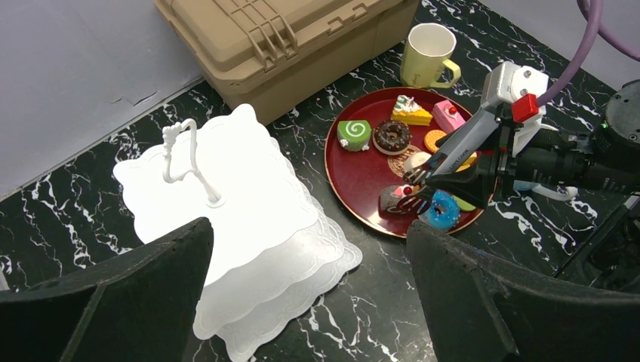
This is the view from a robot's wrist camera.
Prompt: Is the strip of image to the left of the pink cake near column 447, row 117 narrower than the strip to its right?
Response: no

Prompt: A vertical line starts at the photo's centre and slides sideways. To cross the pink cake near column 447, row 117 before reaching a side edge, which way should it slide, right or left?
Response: right

